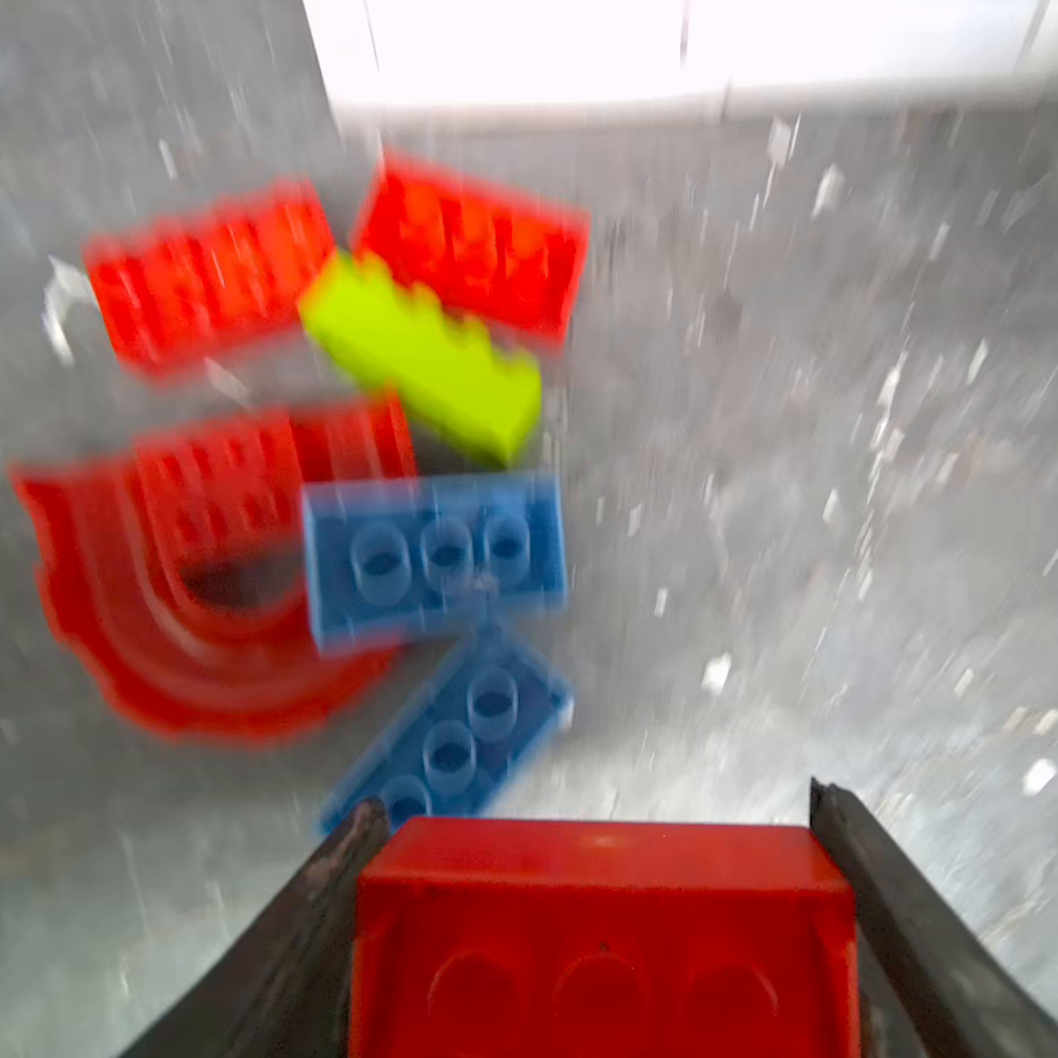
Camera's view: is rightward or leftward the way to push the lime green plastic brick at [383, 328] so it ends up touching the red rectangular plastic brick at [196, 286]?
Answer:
Leftward
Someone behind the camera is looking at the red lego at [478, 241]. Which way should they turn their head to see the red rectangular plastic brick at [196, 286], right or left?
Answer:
Left
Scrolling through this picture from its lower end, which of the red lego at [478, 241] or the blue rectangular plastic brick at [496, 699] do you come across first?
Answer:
The blue rectangular plastic brick
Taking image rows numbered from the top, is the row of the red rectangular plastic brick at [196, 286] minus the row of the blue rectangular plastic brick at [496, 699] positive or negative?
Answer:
Negative
